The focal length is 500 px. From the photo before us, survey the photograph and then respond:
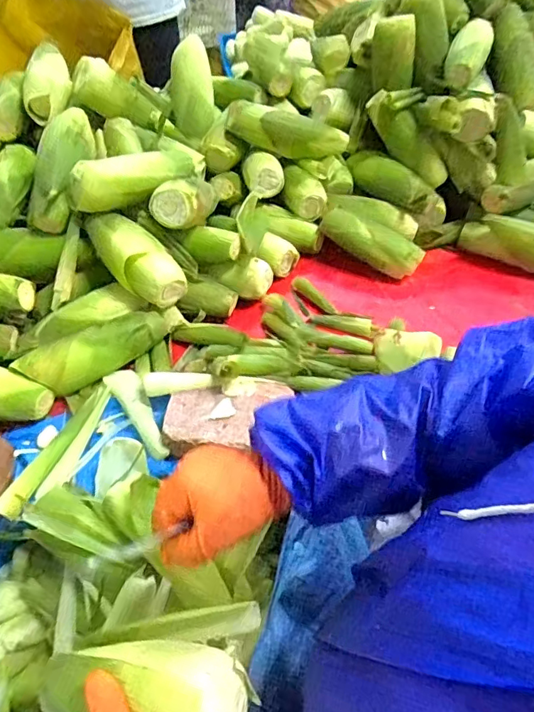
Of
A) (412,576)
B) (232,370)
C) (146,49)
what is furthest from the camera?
(146,49)

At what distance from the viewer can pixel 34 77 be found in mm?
776

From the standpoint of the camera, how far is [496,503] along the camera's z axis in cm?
24.9

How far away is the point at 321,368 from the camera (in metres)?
0.699

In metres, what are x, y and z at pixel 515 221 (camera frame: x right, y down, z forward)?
(0.416, -0.225, 0.830)

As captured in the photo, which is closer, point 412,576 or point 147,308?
point 412,576

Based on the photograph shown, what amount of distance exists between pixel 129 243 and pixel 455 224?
22.98 inches

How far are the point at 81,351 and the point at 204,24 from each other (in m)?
2.342

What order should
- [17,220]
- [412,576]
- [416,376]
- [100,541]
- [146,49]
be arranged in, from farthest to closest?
[146,49], [17,220], [100,541], [416,376], [412,576]

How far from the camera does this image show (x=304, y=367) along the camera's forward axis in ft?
2.285

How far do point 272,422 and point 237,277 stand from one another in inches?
17.64

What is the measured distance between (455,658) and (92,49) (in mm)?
1791

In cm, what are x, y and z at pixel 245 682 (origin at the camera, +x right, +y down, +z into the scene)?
(-1.6, 24.5, 37.3)

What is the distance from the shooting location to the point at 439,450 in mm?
359

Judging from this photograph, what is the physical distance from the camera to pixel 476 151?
865 mm

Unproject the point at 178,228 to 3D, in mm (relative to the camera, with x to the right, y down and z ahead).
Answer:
(-137, -196, 762)

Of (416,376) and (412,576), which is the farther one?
(416,376)

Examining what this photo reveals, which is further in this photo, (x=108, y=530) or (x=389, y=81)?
(x=389, y=81)

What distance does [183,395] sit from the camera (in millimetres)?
647

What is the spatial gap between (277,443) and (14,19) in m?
1.618

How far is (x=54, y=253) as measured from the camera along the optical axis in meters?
0.782

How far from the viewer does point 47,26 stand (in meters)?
1.499

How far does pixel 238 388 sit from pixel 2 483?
29.9 cm
